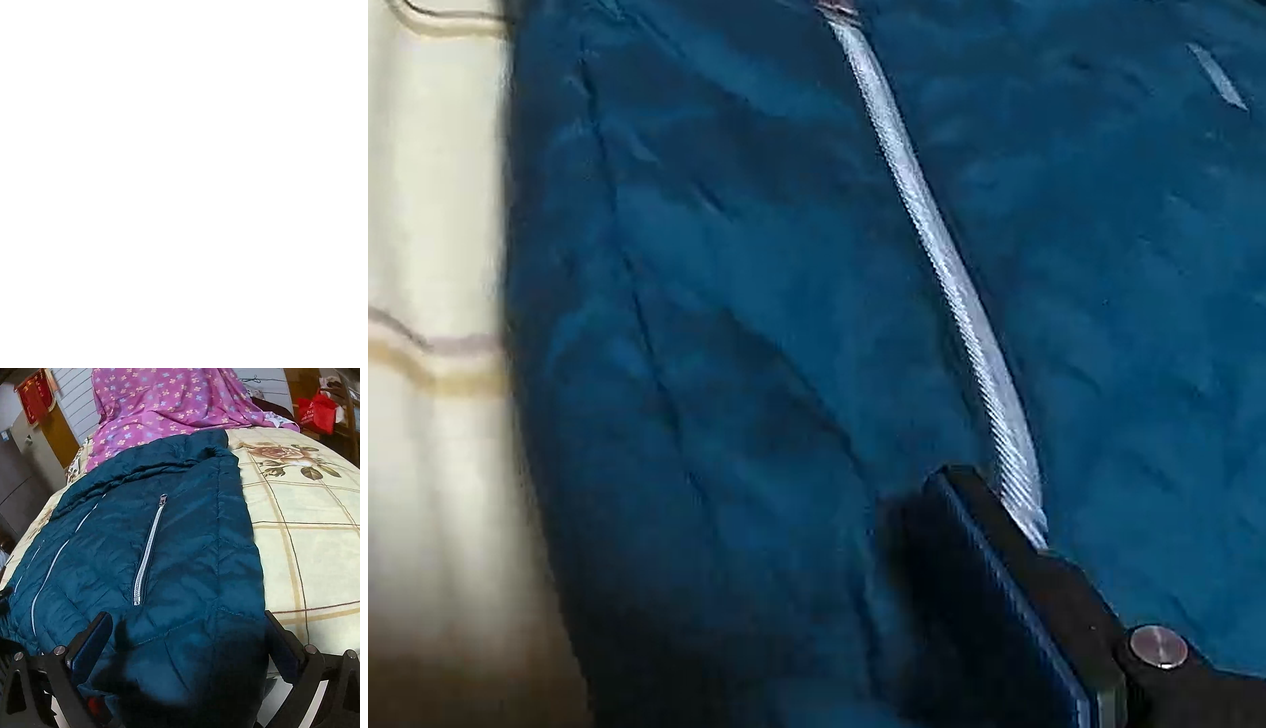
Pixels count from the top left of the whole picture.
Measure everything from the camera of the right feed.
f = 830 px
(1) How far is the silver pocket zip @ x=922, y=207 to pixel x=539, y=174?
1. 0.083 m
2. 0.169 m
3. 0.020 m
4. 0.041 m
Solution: 1.
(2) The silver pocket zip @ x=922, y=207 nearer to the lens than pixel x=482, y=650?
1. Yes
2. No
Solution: 2.
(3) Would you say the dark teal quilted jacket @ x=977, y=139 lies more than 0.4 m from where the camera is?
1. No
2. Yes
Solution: 1.
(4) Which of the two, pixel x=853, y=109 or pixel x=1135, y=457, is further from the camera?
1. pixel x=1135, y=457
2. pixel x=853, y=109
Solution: 2.
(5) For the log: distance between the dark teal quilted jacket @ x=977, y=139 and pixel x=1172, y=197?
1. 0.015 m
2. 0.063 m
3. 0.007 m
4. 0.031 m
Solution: 2.
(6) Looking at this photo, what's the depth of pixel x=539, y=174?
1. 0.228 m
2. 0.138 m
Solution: 2.
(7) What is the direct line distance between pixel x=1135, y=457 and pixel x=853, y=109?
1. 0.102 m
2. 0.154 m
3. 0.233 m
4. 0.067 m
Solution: 1.
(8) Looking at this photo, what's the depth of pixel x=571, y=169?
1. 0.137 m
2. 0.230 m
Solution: 1.
